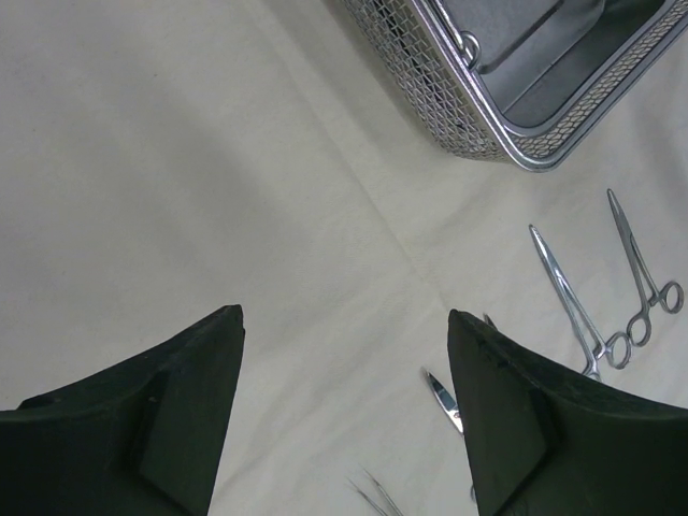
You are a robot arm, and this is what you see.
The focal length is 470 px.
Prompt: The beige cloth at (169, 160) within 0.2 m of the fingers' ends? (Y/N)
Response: Y

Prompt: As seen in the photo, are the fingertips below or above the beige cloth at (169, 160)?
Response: below

